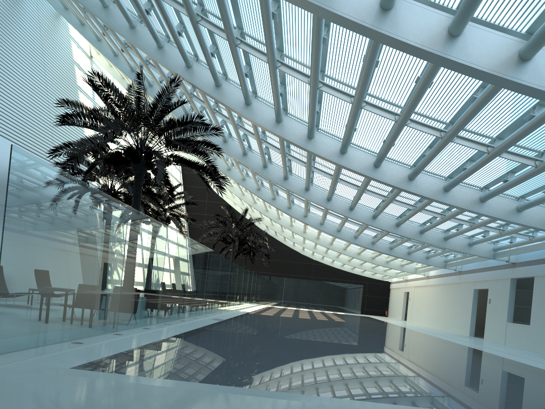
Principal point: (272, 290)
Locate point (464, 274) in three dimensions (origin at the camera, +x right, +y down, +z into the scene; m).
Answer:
(9.69, -0.82, 23.37)

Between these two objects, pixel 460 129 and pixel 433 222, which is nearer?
pixel 460 129

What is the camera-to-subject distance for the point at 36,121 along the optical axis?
61.6 ft

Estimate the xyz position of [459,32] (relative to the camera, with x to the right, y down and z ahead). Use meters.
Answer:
(2.40, -3.32, 5.96)

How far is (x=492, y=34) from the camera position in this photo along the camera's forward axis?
19.8ft

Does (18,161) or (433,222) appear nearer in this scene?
(18,161)

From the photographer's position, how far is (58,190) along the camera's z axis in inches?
273

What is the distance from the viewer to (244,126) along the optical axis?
1623 cm

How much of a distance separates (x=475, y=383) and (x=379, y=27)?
221 inches

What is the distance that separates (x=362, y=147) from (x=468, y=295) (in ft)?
43.3

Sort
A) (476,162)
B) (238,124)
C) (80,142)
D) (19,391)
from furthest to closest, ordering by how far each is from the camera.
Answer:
(238,124)
(80,142)
(476,162)
(19,391)

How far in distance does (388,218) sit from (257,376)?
13.3 m

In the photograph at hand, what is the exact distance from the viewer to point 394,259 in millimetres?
27843

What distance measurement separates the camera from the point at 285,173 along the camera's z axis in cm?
1750

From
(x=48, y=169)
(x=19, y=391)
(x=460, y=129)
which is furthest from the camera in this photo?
(x=460, y=129)

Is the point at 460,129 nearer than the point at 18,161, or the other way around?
the point at 18,161

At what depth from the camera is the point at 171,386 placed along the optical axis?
204 inches

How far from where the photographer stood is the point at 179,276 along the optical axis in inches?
559

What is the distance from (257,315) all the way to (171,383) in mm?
18195

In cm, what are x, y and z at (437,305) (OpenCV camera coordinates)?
(982, 89, 2759)

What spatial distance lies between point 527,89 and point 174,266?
989 centimetres

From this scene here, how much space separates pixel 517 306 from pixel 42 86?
2185cm

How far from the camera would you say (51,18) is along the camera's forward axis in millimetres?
21183
